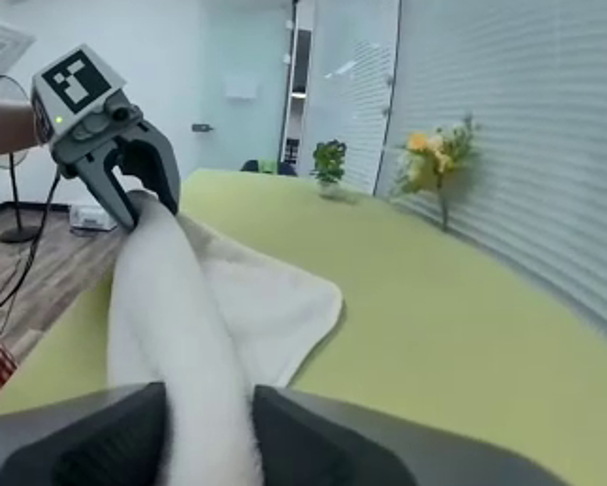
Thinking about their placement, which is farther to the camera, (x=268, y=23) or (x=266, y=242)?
(x=268, y=23)

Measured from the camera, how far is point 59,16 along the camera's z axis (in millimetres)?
1707

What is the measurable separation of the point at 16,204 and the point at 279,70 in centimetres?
273.4

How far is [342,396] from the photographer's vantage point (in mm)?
162

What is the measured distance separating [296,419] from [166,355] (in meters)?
0.06

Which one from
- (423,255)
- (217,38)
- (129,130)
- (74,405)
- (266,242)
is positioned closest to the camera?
(74,405)

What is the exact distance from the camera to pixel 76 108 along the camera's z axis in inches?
7.67

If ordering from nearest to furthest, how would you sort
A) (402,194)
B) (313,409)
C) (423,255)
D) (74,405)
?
(74,405), (313,409), (423,255), (402,194)

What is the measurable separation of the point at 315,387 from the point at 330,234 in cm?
31.6

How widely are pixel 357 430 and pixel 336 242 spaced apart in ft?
1.22

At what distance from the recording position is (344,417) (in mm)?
77

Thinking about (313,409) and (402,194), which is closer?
(313,409)

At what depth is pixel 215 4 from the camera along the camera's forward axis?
2.14 m

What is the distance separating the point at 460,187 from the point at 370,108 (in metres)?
0.53

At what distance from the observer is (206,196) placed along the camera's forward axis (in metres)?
0.58

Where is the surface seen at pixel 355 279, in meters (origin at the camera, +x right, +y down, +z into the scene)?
(0.057, 0.039, 0.319)

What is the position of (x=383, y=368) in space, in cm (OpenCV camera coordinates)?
(5.8, 8.5, 19.5)

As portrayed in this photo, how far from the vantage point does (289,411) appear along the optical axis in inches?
3.34

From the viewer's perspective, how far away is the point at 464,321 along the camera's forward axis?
0.28 metres

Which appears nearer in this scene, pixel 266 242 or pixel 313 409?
pixel 313 409

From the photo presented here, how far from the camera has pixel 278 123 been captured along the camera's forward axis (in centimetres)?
264.7

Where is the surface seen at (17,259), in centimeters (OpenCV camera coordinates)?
(-204.2, 11.5, 138.8)

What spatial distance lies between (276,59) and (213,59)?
1.907ft
